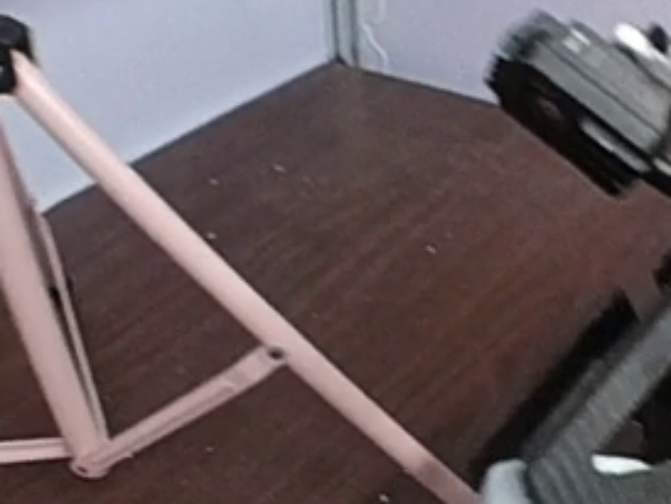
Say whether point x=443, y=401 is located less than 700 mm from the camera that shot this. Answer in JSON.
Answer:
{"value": true}
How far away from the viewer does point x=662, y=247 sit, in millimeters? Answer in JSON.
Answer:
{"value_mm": 582}
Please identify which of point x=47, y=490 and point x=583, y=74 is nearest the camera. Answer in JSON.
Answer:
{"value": "point x=583, y=74"}
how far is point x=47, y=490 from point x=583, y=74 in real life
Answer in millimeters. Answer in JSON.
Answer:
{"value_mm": 376}
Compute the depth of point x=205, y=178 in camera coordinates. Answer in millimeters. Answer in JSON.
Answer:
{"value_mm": 728}
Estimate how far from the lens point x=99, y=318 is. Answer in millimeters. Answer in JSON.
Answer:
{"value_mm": 571}
